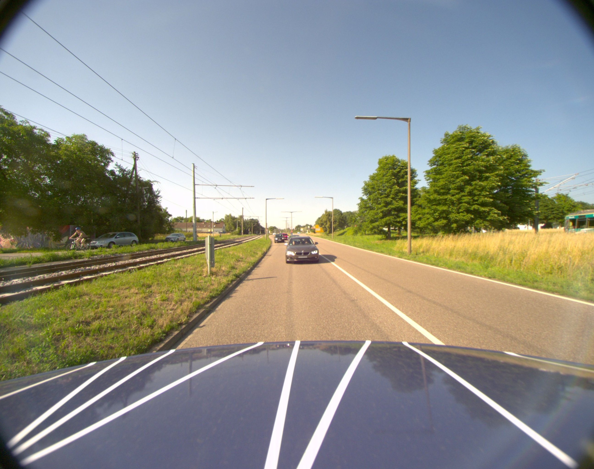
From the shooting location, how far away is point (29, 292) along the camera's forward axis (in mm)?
5479

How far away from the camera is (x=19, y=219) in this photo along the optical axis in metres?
18.7

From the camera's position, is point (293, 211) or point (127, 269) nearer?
point (127, 269)

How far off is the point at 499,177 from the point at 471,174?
3556mm

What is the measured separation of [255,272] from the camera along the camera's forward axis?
9.46 metres

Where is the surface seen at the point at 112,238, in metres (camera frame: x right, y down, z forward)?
(-17.79, 0.15, 20.01)

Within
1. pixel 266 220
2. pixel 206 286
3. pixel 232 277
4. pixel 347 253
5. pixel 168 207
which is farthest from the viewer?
pixel 168 207

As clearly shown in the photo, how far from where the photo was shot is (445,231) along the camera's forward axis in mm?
19772

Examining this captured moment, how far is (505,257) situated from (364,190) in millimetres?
18893

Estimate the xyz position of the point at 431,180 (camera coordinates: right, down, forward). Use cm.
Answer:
(1343, -565, 2104)

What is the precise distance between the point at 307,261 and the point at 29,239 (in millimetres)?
30521

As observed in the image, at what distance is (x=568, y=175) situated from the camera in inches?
918

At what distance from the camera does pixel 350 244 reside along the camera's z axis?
25991 millimetres

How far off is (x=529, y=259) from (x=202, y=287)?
36.0 ft

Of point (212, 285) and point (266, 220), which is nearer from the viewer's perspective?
point (212, 285)

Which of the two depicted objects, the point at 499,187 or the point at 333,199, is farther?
the point at 333,199

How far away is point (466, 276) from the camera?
7458mm

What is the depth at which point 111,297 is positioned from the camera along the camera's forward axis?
4.14 m

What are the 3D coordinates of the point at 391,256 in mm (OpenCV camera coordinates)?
(6208, 1335, 13945)

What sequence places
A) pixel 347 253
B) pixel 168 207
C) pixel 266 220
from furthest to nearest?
pixel 168 207, pixel 266 220, pixel 347 253

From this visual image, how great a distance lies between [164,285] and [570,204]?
297 ft

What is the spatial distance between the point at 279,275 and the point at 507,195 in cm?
2167

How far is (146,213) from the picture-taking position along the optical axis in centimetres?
2890
